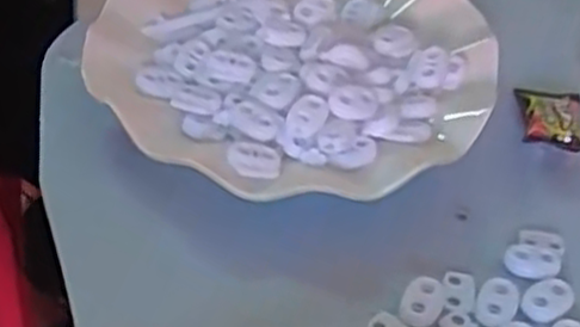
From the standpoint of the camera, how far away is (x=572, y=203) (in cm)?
37.2

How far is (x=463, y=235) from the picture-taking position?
0.358 metres

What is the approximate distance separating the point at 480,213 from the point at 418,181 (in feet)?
0.117

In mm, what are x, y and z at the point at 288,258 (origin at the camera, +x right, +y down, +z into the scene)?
(-1, 37, 338)

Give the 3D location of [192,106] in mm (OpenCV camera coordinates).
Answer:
(-43, -25, 375)

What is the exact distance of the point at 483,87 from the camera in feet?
1.271

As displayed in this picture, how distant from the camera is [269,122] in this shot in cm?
36.5

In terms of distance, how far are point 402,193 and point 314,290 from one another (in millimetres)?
53

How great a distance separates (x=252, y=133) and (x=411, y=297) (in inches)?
3.74

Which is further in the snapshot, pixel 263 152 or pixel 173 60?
pixel 173 60

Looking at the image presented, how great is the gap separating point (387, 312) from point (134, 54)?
16.6 centimetres

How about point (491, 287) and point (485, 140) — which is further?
point (485, 140)

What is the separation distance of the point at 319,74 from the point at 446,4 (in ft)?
0.310

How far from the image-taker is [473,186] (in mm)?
366

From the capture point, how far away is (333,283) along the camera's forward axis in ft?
1.094

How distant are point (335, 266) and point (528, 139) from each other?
0.373ft

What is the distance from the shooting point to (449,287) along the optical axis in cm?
33.4

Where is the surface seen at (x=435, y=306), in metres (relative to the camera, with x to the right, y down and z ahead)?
(0.055, 0.054, 0.328)

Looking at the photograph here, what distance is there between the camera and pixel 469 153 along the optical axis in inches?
14.40

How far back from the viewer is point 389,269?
1.106ft
